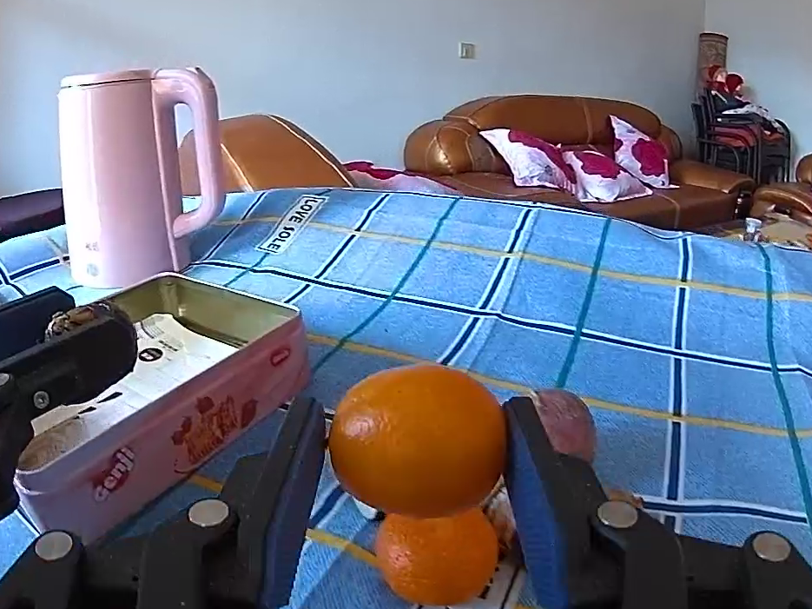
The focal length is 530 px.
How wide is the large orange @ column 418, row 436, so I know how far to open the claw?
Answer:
0.036m.
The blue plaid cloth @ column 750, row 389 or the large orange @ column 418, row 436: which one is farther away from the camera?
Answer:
The blue plaid cloth.
